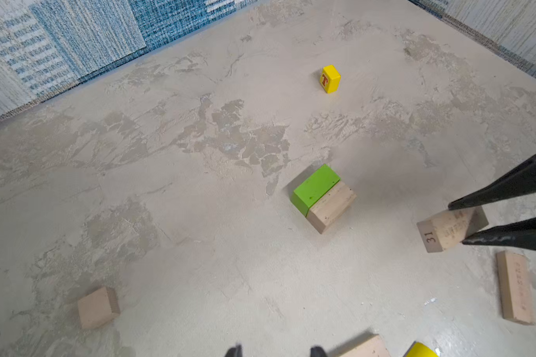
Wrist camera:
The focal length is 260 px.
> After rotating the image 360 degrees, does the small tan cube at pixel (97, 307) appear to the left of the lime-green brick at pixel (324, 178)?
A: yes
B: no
A
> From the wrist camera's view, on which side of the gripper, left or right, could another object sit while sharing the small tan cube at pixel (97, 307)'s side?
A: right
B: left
B
